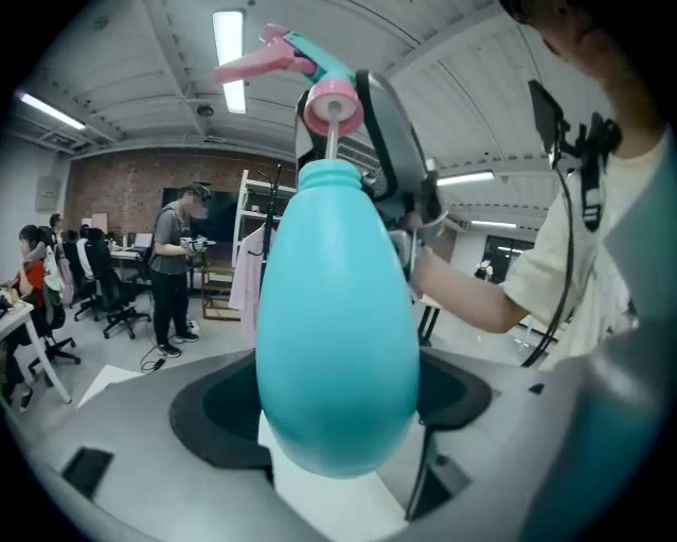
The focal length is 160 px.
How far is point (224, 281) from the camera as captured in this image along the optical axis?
2.002m

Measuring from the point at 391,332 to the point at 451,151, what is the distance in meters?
3.217

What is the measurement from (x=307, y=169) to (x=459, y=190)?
441.8 centimetres

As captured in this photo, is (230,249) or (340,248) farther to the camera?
(230,249)

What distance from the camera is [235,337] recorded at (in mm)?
1594

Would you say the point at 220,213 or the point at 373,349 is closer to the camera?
the point at 373,349

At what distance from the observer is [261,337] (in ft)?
0.231

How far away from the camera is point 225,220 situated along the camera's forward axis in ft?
6.663

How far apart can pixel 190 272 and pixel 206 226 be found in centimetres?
88.7

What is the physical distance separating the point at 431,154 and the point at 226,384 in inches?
131.07

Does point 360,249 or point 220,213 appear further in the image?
point 220,213

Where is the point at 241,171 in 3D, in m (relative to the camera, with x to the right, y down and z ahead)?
(-1.649, -1.700, 2.219)

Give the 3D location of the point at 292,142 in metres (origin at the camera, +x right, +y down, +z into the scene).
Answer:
(-0.820, -2.337, 2.403)

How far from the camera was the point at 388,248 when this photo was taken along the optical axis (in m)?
0.079

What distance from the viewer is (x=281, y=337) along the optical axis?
63 millimetres

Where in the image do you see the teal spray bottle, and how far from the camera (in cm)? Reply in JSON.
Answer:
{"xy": [335, 318], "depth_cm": 6.1}

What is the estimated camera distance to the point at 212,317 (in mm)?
1738

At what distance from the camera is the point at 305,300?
0.209 ft
